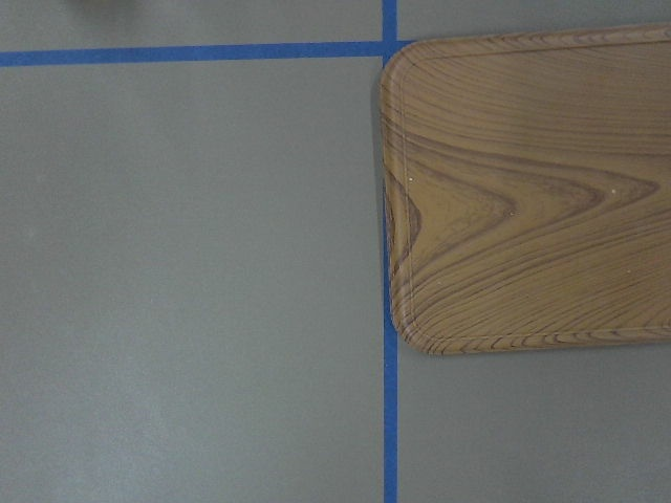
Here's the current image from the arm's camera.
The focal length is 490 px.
Q1. what depth is the spot at (395,95) at
No need to be exact.
A1. Maybe 325 millimetres.

Q2. How far apart are the spot at (238,74) and the spot at (395,95) in real space, point to point? No need to be exact.
A2. 110 millimetres or so.

Q3. Guess how far the spot at (510,281) is from the lens. No need to be exact.
A3. About 338 millimetres from the camera.

Q4. what is distance of the spot at (506,62) to the camera
No need to be exact.
A4. That's 320 millimetres.

Q5. Compute the depth of the spot at (484,483) in camera coordinates. No need to be exact.
A5. It's 365 millimetres away.

Q6. how far away is the spot at (423,439) from the camera in this shot
No need to be exact.
A6. Its depth is about 363 millimetres.

